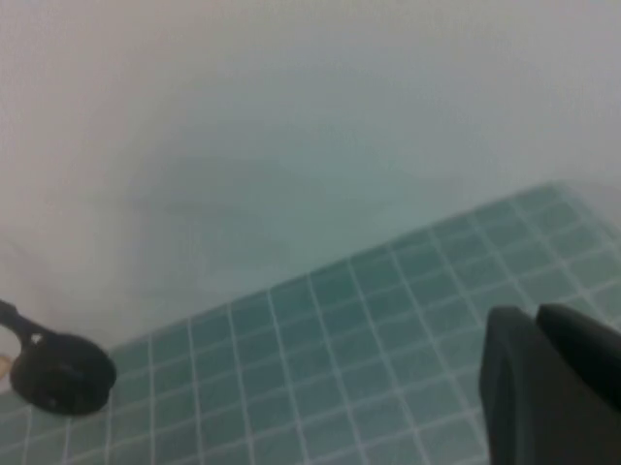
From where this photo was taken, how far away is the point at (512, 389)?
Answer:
Estimated at 3in.
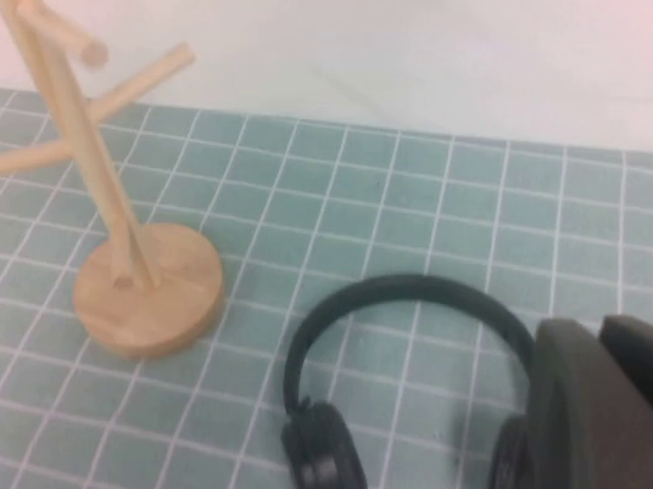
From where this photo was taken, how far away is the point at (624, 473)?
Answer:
Estimated at 3in.
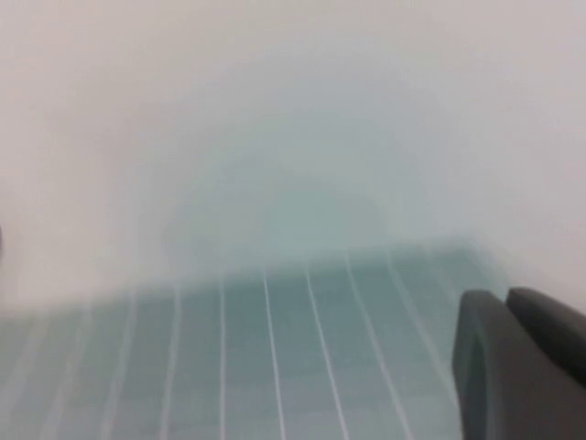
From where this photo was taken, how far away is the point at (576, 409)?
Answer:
Estimated at 3in.
